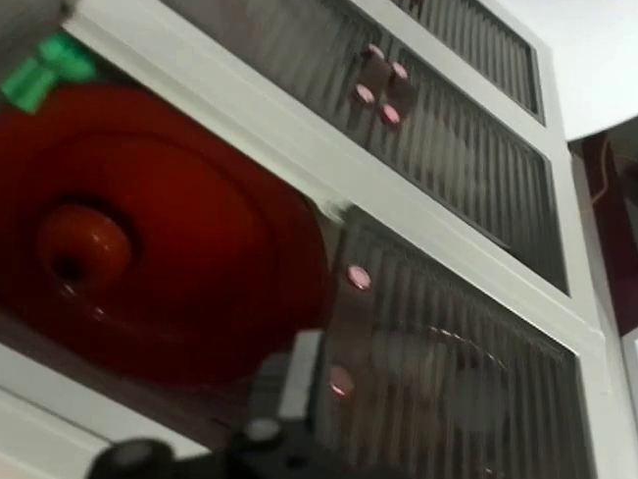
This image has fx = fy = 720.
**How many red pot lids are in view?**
One

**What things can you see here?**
A red round lidded pot, a white-framed cabinet with ribbed glass doors, pink round knobs, something green

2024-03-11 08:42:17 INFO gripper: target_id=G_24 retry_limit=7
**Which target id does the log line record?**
The log line records the target id G_24.

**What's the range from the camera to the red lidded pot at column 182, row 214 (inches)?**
19.1 in.

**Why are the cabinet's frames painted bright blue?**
The cabinet's frames are actually white, not blue.

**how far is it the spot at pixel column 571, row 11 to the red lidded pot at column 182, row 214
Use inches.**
25.0 in.

